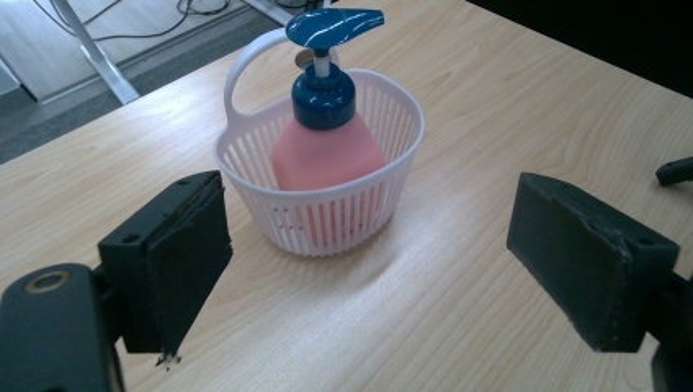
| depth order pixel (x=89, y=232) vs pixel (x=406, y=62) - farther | pixel (x=406, y=62) |
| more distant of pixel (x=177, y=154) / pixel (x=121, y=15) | pixel (x=121, y=15) |
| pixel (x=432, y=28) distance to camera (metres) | 0.471 |
